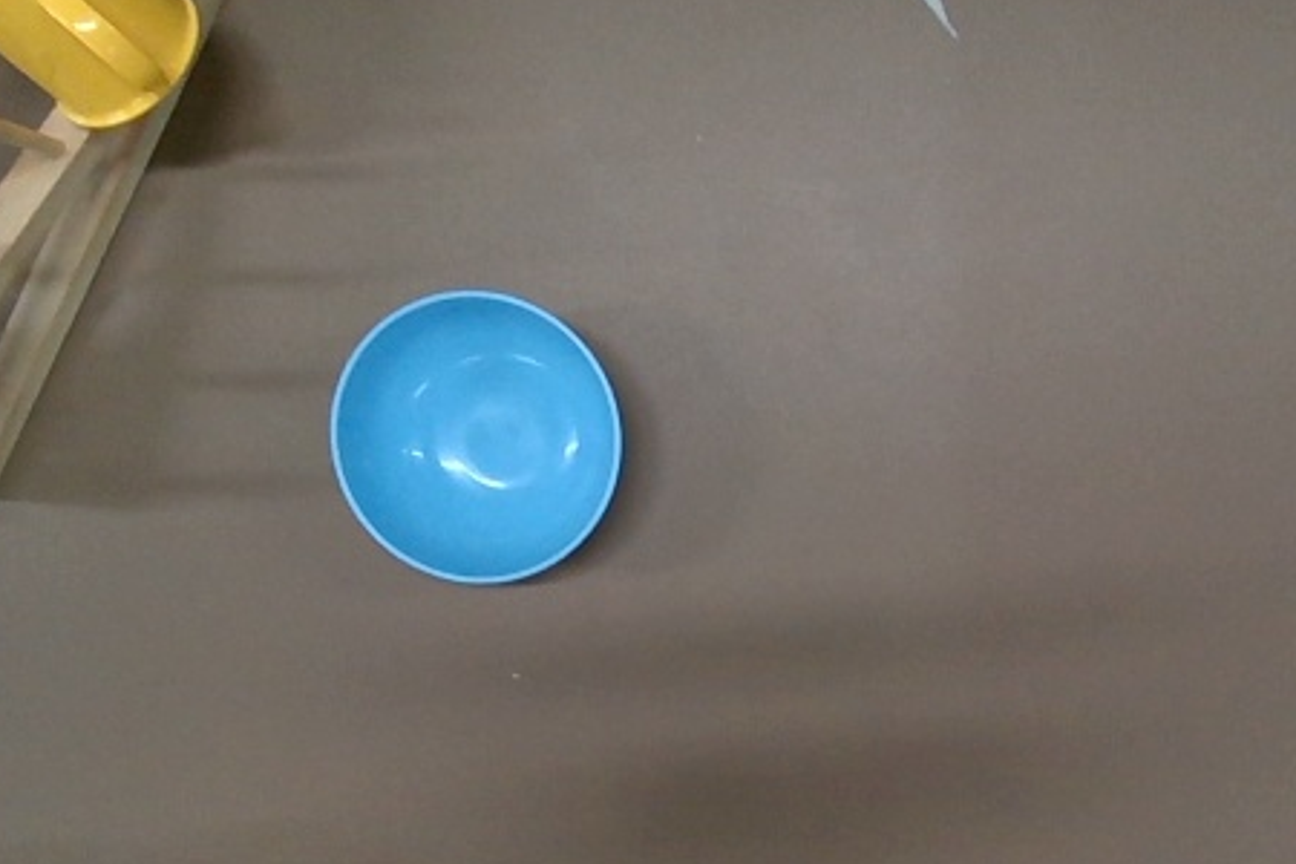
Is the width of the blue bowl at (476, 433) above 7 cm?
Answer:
yep
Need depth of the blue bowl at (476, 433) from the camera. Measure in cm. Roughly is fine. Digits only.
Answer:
55
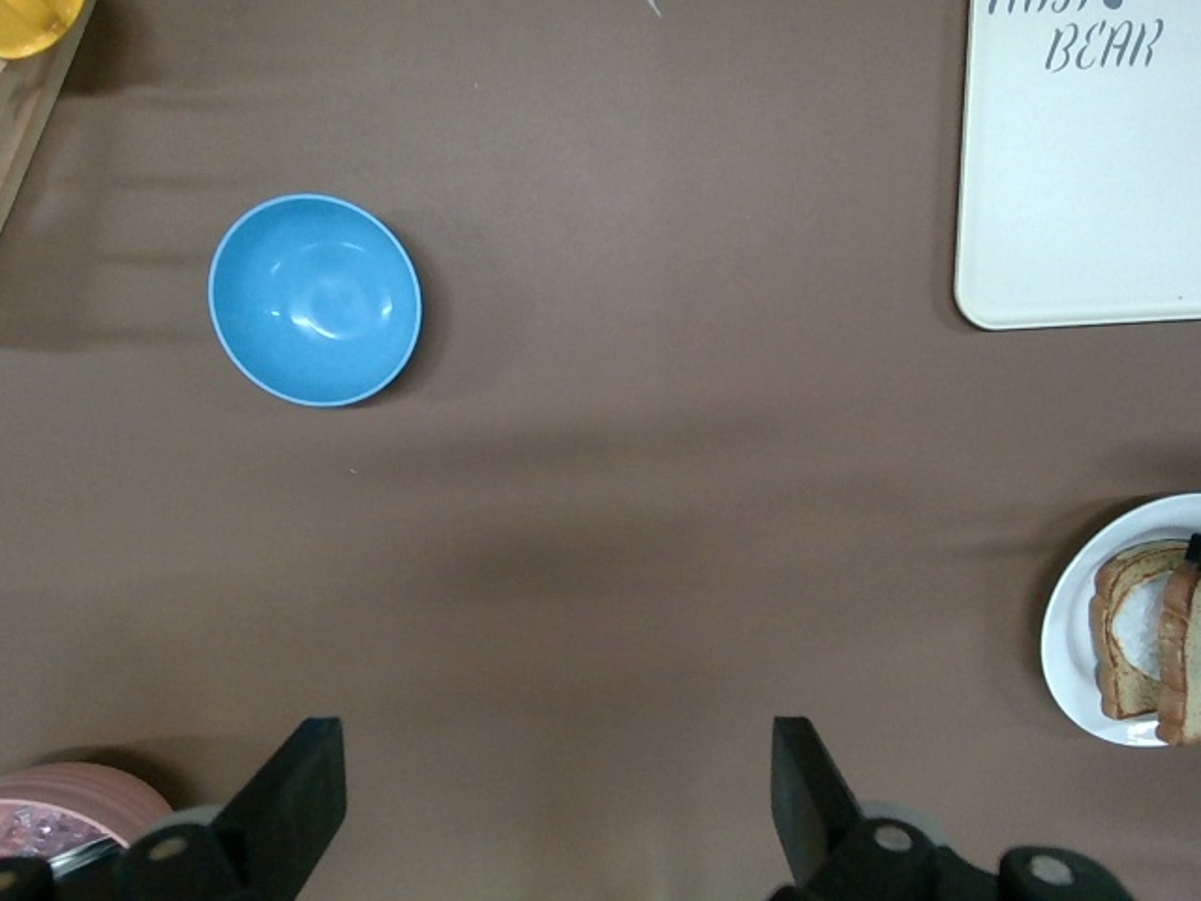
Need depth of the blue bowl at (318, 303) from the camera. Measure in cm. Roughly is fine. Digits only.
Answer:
51
